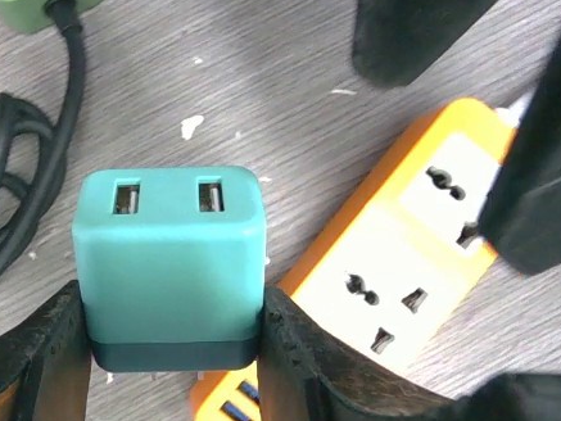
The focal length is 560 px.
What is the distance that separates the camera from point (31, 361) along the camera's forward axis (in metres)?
0.086

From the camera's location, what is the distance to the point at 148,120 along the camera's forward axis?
22.3cm

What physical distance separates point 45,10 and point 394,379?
183 millimetres

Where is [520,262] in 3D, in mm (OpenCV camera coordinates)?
(34, 8, 87)

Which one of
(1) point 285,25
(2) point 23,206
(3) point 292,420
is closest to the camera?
(3) point 292,420

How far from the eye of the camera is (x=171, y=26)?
22.7 cm

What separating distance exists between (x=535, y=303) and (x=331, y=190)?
0.098 meters

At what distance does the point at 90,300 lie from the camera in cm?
11.5

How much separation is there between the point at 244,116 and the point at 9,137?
95mm

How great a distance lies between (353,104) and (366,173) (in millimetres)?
29

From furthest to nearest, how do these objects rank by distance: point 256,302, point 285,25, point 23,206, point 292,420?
point 285,25 → point 23,206 → point 256,302 → point 292,420

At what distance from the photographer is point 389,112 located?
243 millimetres

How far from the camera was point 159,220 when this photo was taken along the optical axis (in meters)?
0.110

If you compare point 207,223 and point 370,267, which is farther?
point 370,267

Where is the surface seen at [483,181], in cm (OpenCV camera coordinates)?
(7.1, -1.0, 21.6)

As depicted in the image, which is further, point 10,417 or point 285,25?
point 285,25

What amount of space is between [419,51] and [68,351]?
0.324ft

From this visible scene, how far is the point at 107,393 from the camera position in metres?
0.212

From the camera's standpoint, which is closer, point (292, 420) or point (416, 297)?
point (292, 420)

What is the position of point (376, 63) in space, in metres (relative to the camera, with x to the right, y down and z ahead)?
(0.020, -0.031, 0.126)

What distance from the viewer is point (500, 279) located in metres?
0.248

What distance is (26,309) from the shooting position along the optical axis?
8.18 inches

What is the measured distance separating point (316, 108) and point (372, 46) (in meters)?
0.114
